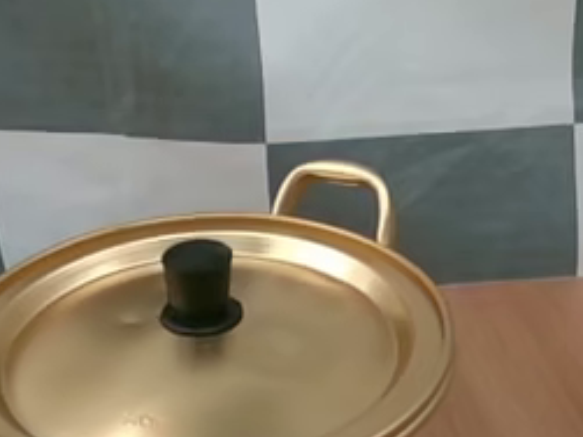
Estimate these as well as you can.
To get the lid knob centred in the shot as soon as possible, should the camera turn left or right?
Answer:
Left.
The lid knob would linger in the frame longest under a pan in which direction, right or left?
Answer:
Left.
